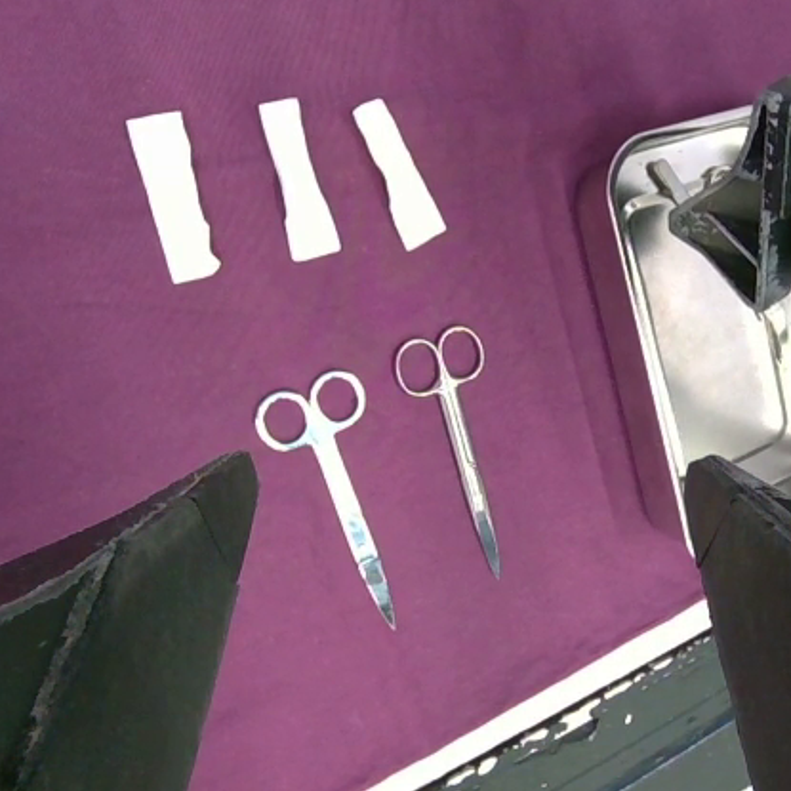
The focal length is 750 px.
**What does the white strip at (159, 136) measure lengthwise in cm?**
7.1

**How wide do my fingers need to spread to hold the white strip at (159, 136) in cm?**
2.1

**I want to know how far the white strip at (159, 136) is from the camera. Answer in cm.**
31.8

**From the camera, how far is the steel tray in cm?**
47.1

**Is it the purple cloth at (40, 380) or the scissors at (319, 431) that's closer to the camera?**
purple cloth

